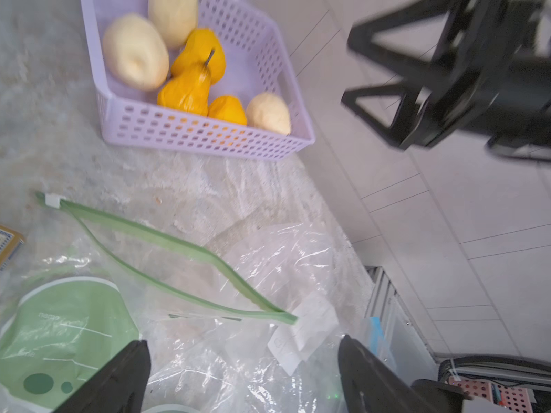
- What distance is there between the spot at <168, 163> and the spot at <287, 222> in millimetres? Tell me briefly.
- Looks like 222 mm.
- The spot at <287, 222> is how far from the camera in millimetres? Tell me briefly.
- 421 mm from the camera.
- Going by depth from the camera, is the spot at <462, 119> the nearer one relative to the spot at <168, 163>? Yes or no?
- Yes
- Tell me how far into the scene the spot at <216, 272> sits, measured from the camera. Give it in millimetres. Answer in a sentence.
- That's 293 mm.
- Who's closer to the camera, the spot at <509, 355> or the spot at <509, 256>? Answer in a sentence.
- The spot at <509, 256> is nearer.
